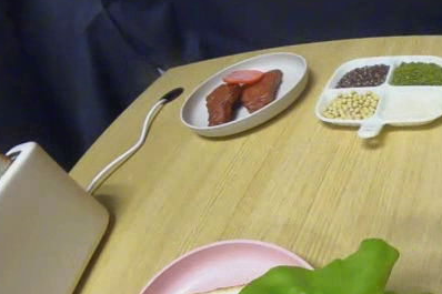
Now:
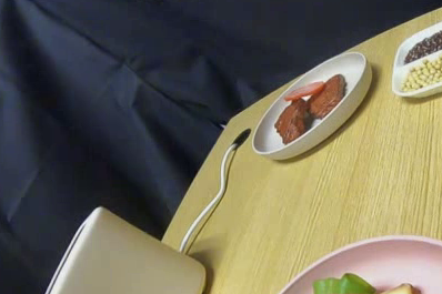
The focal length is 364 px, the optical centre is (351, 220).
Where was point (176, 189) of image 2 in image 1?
[95, 121]
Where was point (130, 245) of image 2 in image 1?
[50, 181]
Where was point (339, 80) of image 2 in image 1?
[276, 76]
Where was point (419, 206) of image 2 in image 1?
[298, 221]
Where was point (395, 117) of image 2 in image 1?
[308, 134]
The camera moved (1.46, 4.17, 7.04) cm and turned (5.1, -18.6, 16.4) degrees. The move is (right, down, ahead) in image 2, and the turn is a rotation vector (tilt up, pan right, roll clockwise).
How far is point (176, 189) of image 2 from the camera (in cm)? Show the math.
Match in image 1: (95, 121)
Lens distortion: too large to triangulate
Depth by eye ≈ 104.1 cm
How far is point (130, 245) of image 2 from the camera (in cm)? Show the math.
Match in image 1: (50, 181)
Lens distortion: too large to triangulate
Depth by eye ≈ 32.8 cm
